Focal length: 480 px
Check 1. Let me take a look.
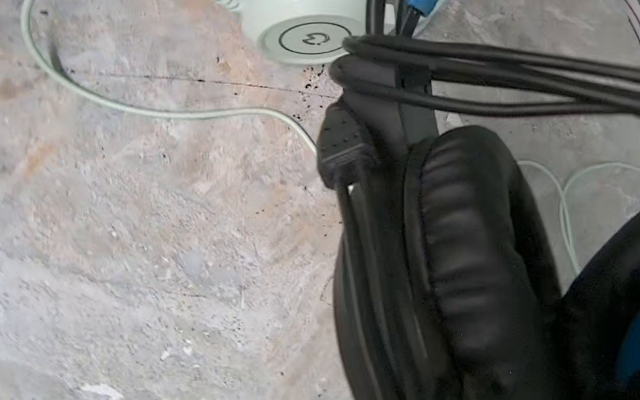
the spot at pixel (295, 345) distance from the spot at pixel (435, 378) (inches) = 12.3
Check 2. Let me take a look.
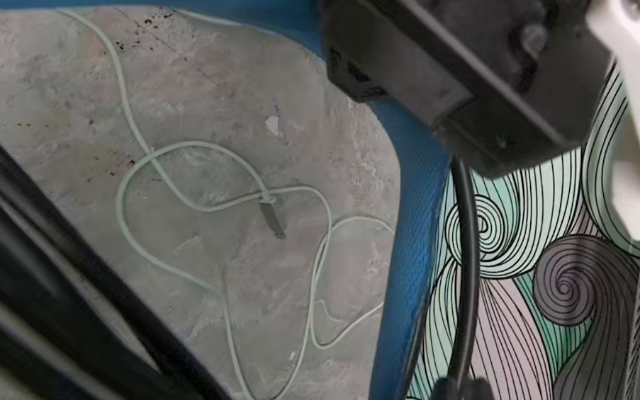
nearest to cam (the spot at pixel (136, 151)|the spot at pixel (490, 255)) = spot at pixel (136, 151)
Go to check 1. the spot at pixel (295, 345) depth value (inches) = 15.5
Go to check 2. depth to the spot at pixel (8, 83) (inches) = 13.9
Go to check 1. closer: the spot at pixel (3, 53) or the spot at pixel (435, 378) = spot at pixel (435, 378)
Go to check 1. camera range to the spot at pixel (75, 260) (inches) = 14.3
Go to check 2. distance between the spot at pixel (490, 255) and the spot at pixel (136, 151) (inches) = 19.6
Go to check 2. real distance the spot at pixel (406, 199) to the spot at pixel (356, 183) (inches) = 18.4
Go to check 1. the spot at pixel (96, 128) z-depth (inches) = 14.6
